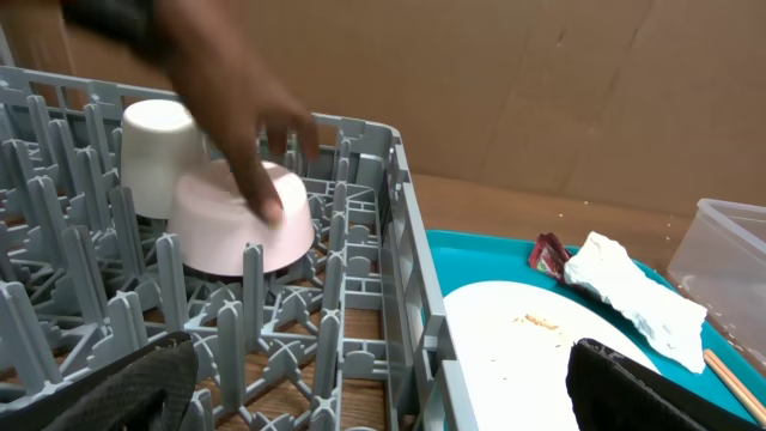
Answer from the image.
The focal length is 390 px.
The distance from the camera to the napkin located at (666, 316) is 14.2 in.
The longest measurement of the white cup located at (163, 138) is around 4.1 in.
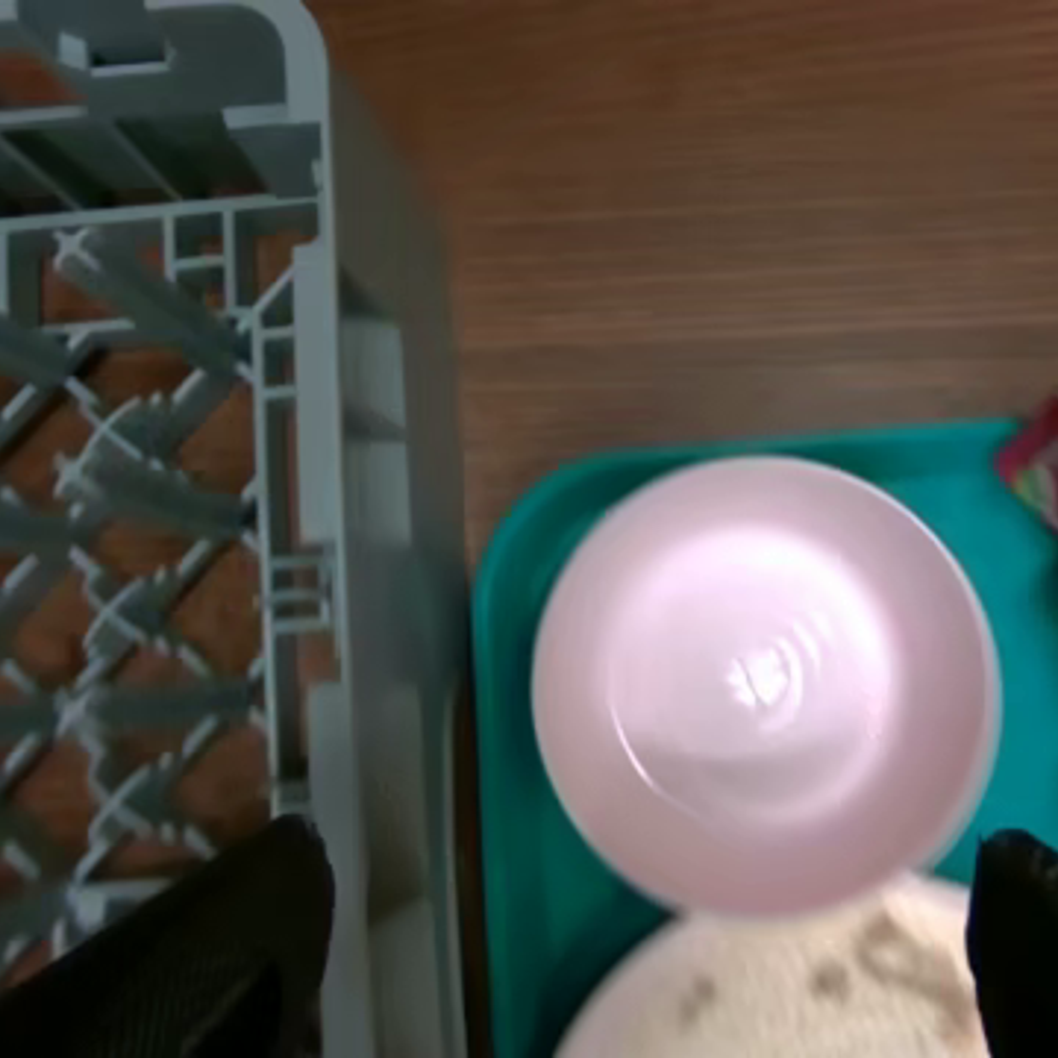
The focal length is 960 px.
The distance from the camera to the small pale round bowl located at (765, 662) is 10.6 in.
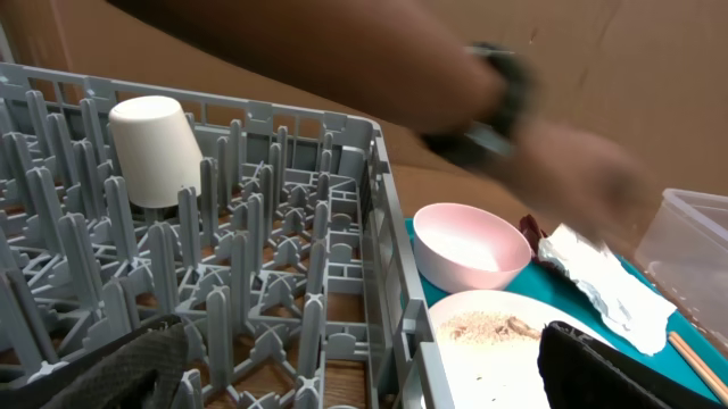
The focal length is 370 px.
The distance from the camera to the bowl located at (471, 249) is 15.8 in.
